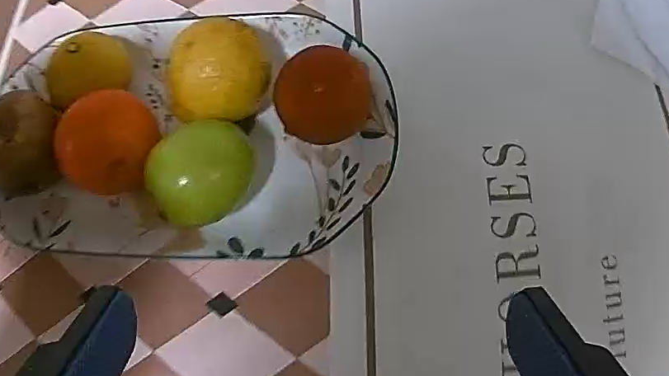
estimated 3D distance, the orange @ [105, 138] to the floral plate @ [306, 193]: 4.7 inches
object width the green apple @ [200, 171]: 2.3 inches
